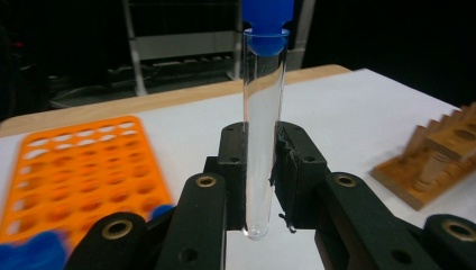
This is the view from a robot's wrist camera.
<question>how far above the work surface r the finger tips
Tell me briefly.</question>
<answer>The fingertips are 15.0cm off the work surface.</answer>
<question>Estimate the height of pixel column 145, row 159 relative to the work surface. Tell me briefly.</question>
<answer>Pixel column 145, row 159 is 4.7cm above the work surface.</answer>
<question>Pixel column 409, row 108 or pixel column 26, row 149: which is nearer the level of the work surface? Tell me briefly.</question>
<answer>The one that's lower is pixel column 409, row 108.</answer>
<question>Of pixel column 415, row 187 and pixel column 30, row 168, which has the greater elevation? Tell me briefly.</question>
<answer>The one that's higher is pixel column 30, row 168.</answer>
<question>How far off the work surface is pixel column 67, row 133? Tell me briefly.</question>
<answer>Measured up from the work surface, pixel column 67, row 133 is at 4.7cm.</answer>
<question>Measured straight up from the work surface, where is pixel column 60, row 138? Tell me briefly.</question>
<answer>Relative to the work surface, the height of pixel column 60, row 138 is 4.5cm.</answer>
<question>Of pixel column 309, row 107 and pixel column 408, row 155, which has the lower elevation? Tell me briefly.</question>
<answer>Of pixel column 309, row 107 and pixel column 408, row 155, pixel column 309, row 107 is lower.</answer>
